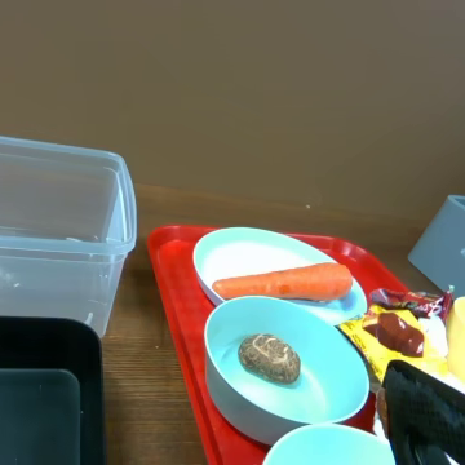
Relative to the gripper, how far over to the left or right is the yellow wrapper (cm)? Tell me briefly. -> It's 17.5 centimeters to the right.
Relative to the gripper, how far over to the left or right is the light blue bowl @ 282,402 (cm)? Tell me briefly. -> It's 7.6 centimeters to the right.
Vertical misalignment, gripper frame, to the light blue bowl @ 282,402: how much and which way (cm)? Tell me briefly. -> Roughly 17.9 centimeters down.
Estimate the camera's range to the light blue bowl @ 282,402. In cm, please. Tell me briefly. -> About 31.3 centimeters.
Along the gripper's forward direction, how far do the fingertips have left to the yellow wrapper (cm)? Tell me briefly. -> Roughly 15.0 centimeters ahead of the tips.
